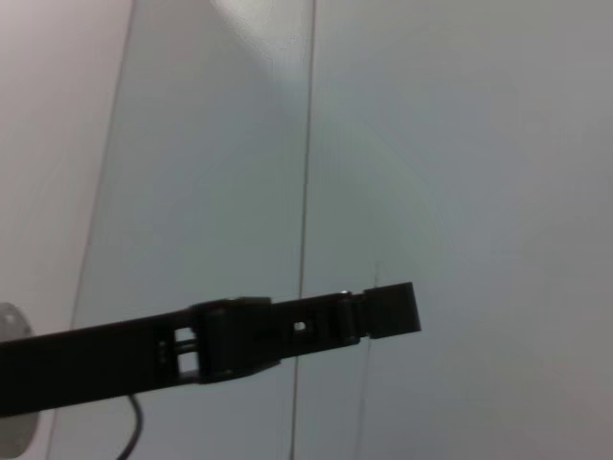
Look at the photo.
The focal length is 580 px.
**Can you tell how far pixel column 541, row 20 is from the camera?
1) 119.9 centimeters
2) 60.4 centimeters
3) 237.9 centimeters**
2) 60.4 centimeters

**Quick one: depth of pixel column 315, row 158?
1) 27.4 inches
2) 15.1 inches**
1) 27.4 inches

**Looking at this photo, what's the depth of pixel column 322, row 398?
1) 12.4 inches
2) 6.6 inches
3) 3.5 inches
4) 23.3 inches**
4) 23.3 inches

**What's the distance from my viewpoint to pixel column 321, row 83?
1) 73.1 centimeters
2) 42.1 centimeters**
1) 73.1 centimeters

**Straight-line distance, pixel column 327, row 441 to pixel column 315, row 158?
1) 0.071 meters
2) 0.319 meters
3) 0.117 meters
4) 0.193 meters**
2) 0.319 meters

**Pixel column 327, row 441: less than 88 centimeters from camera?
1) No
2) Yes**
2) Yes

